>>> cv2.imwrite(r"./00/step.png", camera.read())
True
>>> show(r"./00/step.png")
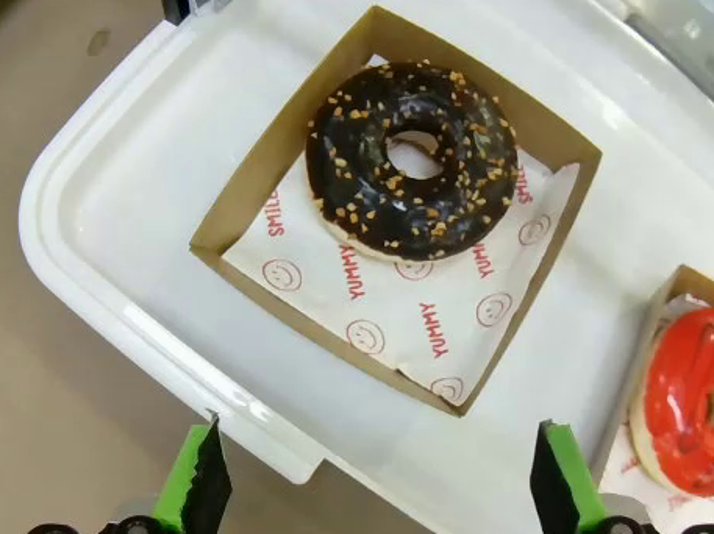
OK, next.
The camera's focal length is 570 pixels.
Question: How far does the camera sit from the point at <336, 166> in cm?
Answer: 22.6 cm

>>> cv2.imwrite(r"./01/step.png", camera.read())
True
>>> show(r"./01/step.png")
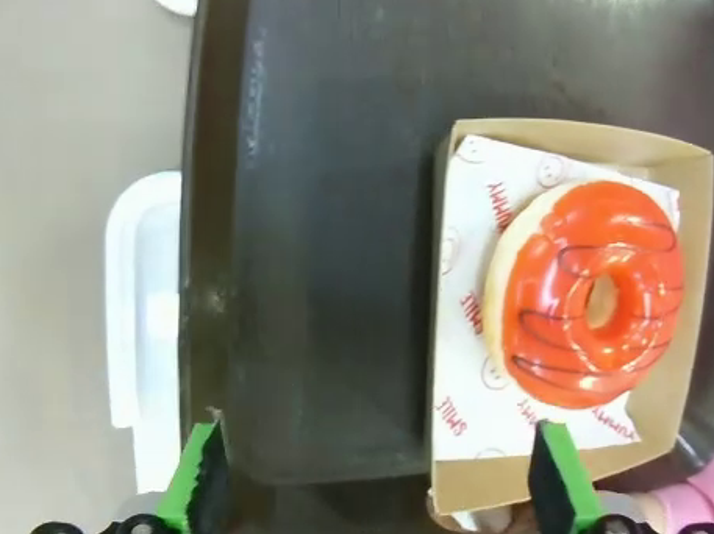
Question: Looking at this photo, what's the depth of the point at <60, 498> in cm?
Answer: 39.4 cm

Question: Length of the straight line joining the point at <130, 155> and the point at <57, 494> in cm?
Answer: 27.8 cm

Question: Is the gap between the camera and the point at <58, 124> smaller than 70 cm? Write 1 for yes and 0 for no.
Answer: 1

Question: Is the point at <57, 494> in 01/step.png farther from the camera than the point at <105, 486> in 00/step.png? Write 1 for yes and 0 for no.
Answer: 1

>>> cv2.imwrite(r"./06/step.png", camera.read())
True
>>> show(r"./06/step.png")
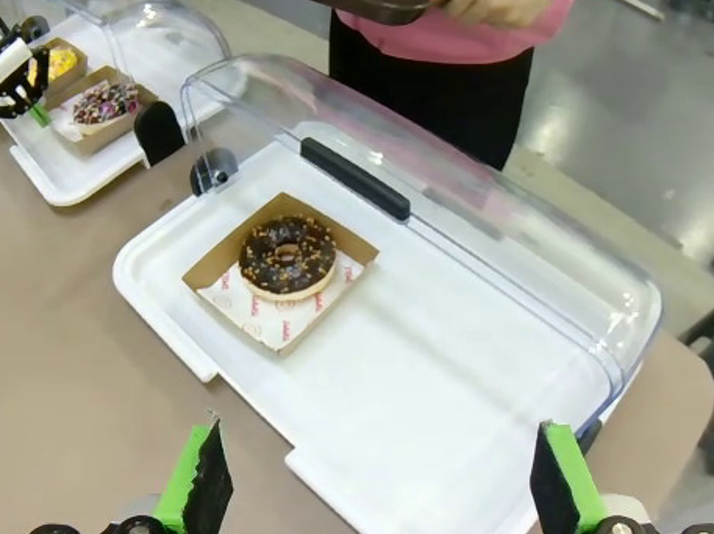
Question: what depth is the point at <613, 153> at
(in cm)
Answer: 197.9 cm

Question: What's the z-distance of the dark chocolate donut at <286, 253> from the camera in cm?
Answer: 53.7 cm

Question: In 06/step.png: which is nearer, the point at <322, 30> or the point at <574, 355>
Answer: the point at <574, 355>

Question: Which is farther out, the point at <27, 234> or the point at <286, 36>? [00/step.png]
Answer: the point at <286, 36>

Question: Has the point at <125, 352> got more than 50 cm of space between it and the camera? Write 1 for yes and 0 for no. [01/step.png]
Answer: 0

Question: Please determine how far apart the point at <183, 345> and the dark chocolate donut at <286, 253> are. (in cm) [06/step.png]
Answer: 13.1 cm

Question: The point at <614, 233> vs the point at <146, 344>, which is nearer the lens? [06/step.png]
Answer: the point at <146, 344>

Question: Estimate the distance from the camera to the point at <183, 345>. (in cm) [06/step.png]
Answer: 48.5 cm

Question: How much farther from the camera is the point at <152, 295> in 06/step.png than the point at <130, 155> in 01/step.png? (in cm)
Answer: 16.3 cm

